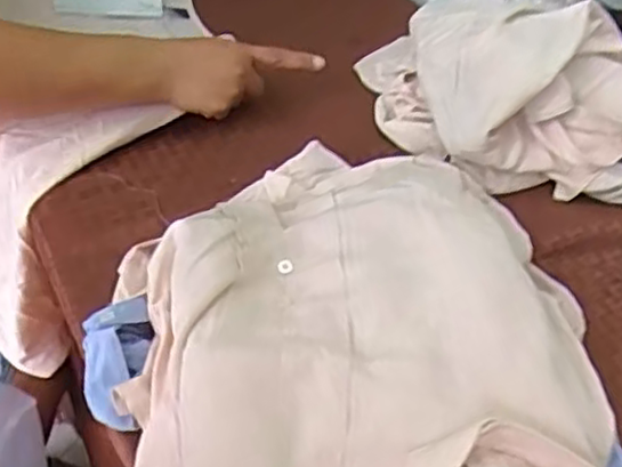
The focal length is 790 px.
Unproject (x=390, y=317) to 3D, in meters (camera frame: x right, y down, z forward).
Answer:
(0.052, 0.055, 0.514)

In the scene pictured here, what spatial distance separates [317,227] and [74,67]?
0.254 m

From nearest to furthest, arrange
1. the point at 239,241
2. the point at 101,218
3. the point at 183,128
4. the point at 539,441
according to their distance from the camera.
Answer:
the point at 539,441 < the point at 239,241 < the point at 101,218 < the point at 183,128

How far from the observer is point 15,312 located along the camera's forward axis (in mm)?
712

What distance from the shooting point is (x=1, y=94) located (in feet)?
2.133

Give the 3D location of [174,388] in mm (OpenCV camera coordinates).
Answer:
(-84, 95, 487)

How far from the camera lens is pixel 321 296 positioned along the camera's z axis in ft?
1.776

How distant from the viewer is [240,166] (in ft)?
2.435

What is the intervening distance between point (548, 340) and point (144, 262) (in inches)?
11.65

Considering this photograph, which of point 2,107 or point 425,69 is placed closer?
point 2,107

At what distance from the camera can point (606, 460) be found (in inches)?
19.94

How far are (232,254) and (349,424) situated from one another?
0.148 m

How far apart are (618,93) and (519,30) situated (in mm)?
107

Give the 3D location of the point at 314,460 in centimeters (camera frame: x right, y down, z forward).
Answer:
(0.2, 12.9, 45.1)

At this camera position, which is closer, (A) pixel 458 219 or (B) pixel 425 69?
(A) pixel 458 219

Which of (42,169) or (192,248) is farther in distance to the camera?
(42,169)

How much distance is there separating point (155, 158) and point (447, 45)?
29.2 cm

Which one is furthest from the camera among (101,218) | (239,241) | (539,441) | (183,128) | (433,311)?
(183,128)

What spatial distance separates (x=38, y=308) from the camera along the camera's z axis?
0.726 meters

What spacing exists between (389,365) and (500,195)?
27.6cm

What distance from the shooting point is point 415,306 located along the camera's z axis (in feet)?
1.689

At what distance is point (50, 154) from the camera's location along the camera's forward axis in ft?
2.260

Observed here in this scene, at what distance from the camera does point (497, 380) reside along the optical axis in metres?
0.478
